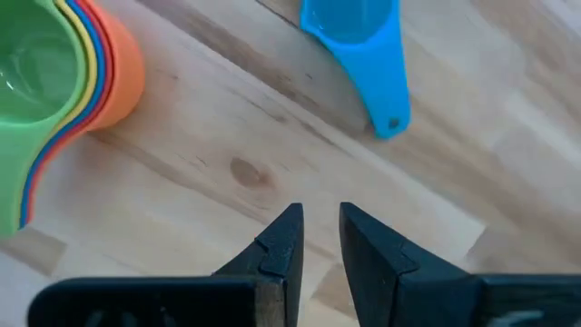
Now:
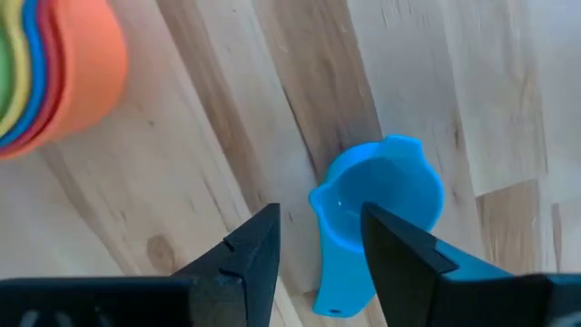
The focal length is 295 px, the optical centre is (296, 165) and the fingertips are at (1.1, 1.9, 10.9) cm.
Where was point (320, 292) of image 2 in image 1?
[374, 119]
